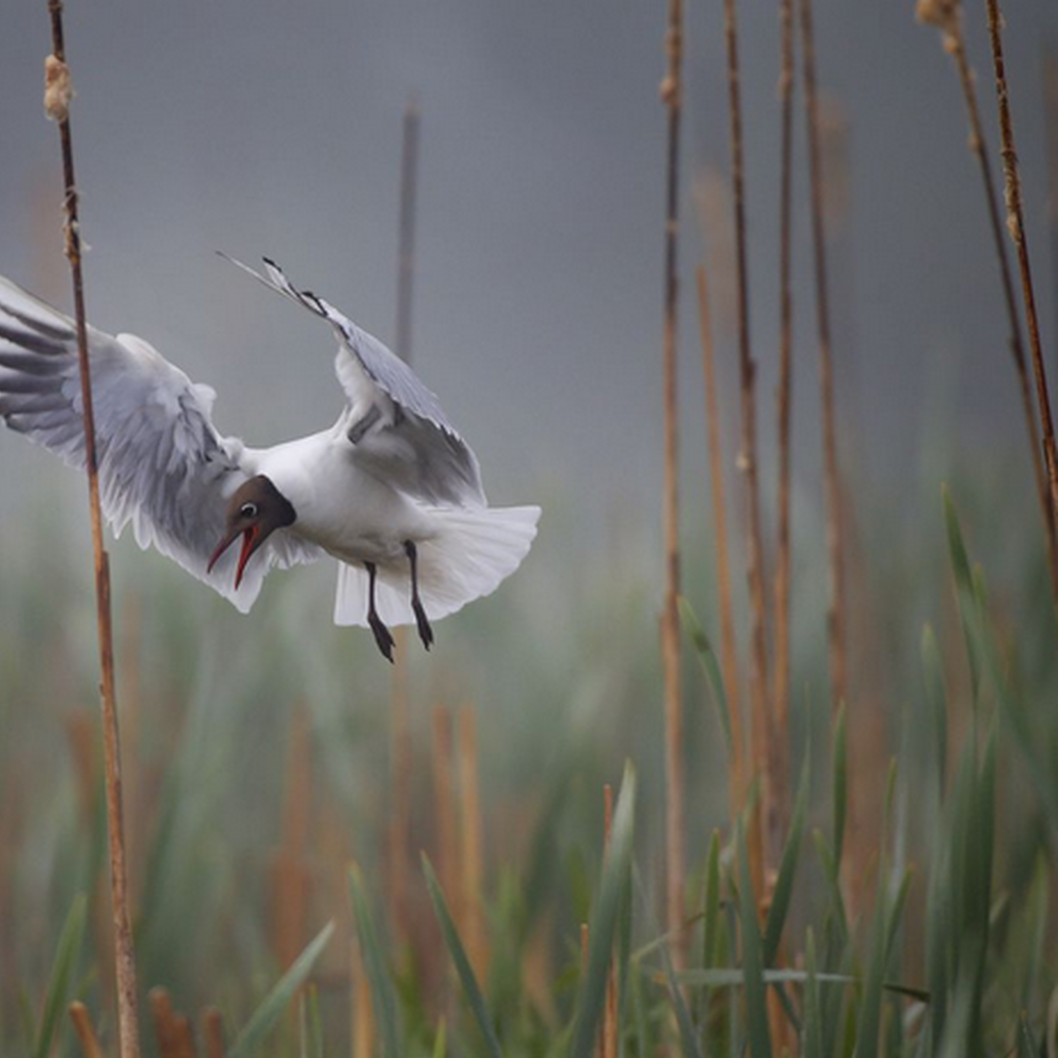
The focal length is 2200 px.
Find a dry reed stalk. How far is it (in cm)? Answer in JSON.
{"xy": [720, 549], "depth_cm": 161.6}
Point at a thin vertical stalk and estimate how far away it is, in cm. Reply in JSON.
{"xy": [401, 666], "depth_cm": 157.6}
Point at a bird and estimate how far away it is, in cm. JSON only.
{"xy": [236, 485], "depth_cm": 115.0}
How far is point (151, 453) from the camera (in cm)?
119.7
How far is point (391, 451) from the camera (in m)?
1.142
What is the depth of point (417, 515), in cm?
116.7
